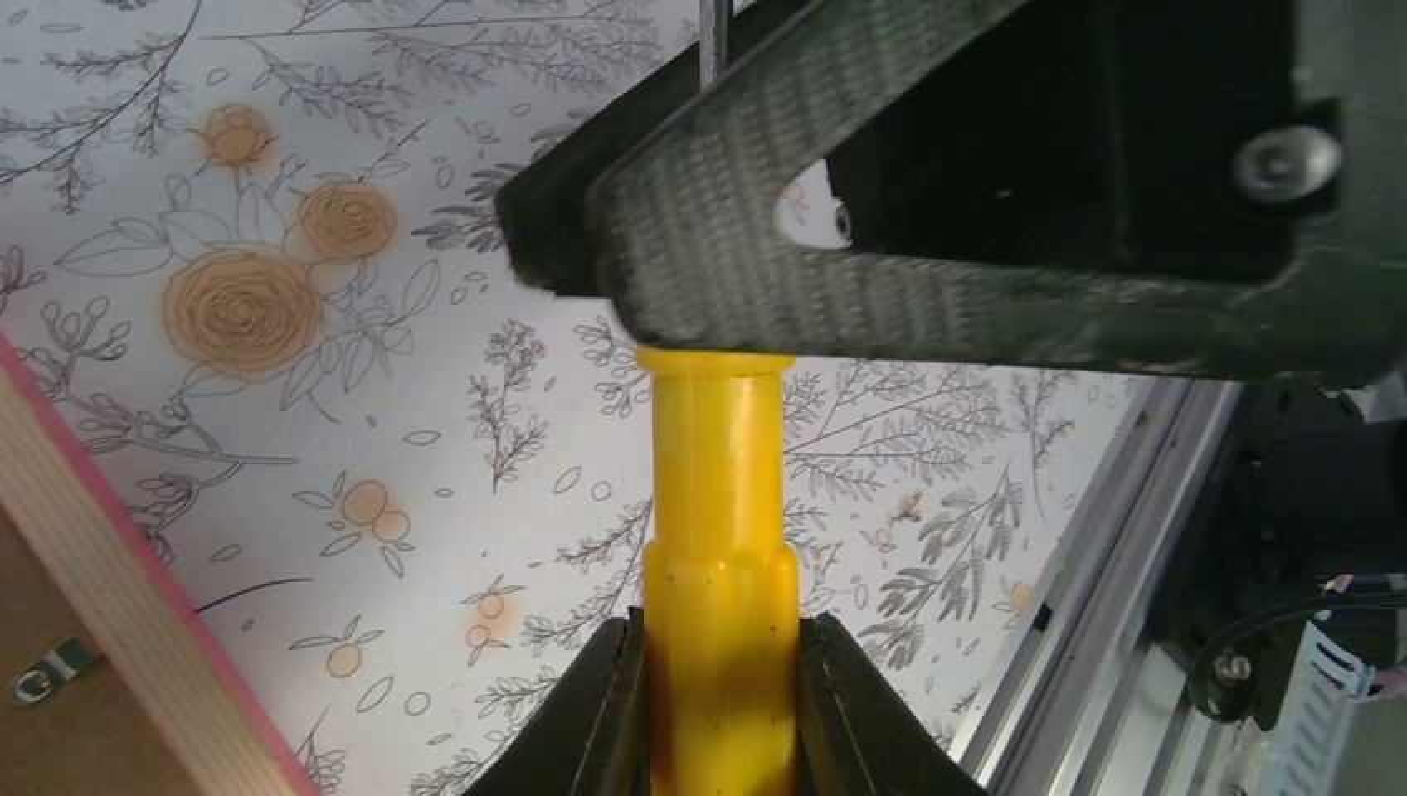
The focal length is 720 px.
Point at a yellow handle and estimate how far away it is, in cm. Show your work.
Pixel: (720, 559)
Edges: (645, 573), (797, 569)
Span in the image = √((797 − 645)² + (573 − 569)²) = 152 px
Physical span ≈ 1.8 cm
Depth = focal length × physical span / span in the image = 720 × 1.8 / 152 = 8.5 cm
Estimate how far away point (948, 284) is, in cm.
7.1
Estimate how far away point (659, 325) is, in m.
0.07
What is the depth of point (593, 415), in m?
0.23
